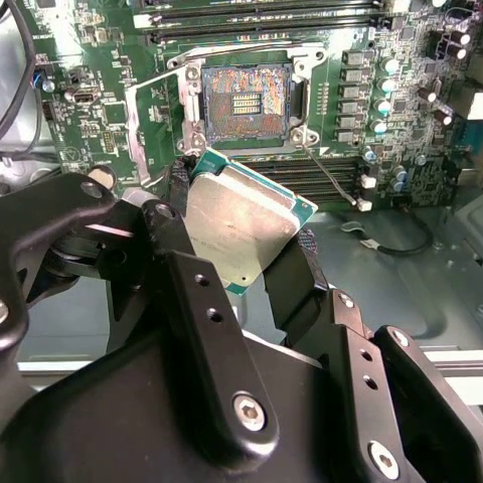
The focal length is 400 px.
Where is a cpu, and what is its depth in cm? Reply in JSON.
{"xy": [242, 224], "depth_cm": 14.4}
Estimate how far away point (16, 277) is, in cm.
7.3
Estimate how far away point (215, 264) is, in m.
0.154
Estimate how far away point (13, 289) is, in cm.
6.9
